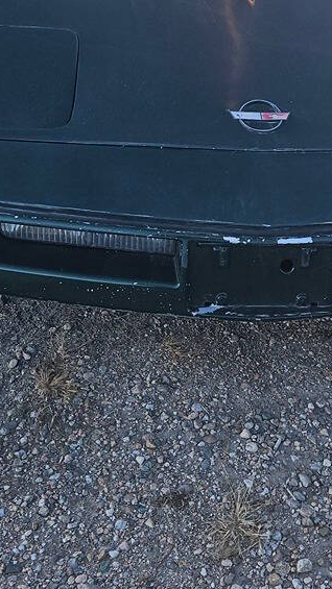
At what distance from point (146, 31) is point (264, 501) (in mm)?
1194

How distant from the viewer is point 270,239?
5.99ft

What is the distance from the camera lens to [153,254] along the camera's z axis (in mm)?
1912

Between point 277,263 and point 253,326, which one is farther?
point 253,326

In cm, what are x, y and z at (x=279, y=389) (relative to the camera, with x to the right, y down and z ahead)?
(31, 26, 229)

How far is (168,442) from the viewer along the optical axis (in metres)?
2.14

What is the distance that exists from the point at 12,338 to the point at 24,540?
26.9 inches

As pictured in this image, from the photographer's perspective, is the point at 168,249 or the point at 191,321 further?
the point at 191,321

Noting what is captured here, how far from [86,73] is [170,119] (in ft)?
0.85

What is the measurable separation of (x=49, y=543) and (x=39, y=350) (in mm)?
635

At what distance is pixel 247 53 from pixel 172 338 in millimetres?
830

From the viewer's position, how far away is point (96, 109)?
6.54ft

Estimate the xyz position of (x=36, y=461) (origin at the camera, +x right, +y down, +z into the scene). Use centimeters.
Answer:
(-31, 39, 210)

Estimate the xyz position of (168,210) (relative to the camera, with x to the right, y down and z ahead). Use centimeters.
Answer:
(1, -19, 185)

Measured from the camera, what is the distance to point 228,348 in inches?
95.2

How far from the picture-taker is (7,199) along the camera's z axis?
1901 millimetres

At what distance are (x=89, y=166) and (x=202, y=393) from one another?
2.34 ft

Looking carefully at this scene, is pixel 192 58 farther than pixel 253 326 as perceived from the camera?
No

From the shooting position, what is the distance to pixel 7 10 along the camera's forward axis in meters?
2.20

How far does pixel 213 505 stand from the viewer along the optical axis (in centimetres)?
199

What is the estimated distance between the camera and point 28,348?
2415 millimetres
